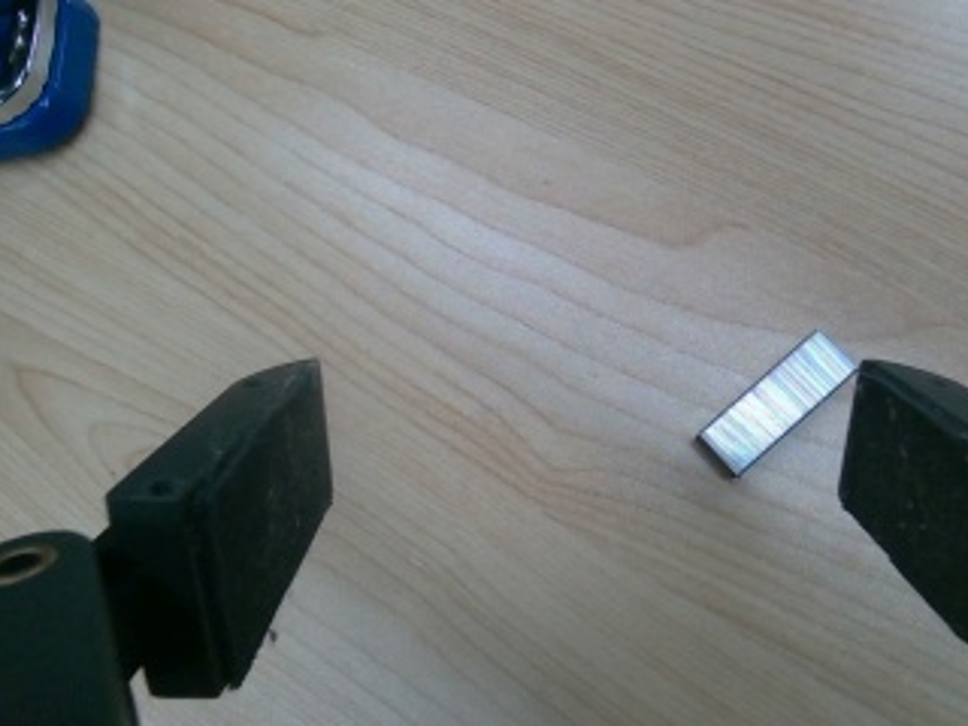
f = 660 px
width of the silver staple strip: 1.1 centimetres
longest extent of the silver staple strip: 3.6 centimetres
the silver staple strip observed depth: 14.5 centimetres
